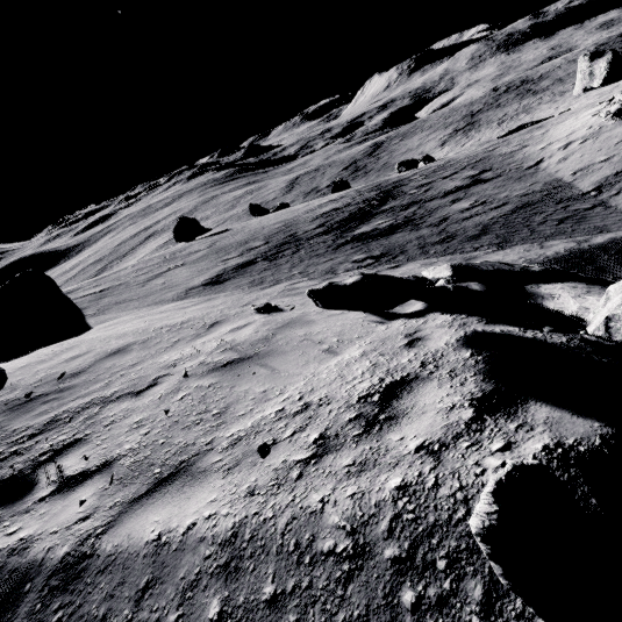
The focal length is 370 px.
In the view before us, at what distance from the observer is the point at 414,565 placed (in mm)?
1929

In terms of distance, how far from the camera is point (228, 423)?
4.36m

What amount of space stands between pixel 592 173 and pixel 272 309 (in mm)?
14406

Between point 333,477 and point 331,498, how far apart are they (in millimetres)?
216

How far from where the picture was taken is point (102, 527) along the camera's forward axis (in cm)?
309

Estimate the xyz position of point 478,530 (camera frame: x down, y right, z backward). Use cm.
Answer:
(94, 72, -163)

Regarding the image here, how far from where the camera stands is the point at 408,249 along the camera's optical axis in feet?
42.2

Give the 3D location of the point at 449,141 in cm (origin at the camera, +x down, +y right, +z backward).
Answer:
(-2745, 2232, -5794)

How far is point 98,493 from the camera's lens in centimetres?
364

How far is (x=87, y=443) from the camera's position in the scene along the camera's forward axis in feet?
15.5

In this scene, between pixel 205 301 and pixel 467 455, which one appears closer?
pixel 467 455

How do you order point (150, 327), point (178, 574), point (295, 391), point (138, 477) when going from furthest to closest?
point (150, 327), point (295, 391), point (138, 477), point (178, 574)

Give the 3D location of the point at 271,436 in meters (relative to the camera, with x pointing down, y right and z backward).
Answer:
(1.18, -0.37, -3.60)

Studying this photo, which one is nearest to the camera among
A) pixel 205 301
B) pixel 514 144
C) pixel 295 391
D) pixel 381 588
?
pixel 381 588

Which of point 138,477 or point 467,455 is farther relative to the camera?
point 138,477

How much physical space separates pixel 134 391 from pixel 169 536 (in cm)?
383

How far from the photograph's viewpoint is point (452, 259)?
1084 centimetres

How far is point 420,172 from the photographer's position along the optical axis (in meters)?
24.1

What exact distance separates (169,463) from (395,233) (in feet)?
42.0

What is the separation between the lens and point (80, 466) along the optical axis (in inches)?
166

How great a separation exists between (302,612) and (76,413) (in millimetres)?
5239

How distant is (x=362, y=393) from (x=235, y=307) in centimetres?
653

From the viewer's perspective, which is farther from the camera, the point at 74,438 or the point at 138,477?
the point at 74,438
